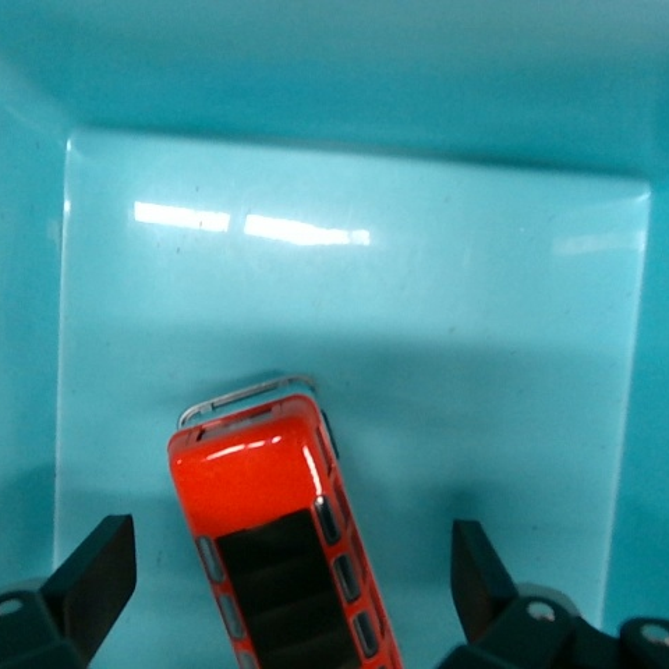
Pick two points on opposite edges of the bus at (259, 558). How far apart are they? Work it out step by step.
Real size ≈ 4.4 cm
Endpoints: (207, 576), (356, 528)
Size in the image = √((356 - 207)² + (576 - 528)²) = 157 px
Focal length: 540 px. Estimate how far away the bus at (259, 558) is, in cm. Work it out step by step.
Distance from the camera = focal length × real size / size in the image = 540 × 4.4 / 157 = 15.1 cm
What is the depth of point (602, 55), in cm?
12.6
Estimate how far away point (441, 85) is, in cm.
14.9
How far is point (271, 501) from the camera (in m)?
0.15
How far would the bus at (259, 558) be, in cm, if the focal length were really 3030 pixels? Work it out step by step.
Distance from the camera = focal length × real size / size in the image = 3030 × 4.4 / 157 = 84.9 cm
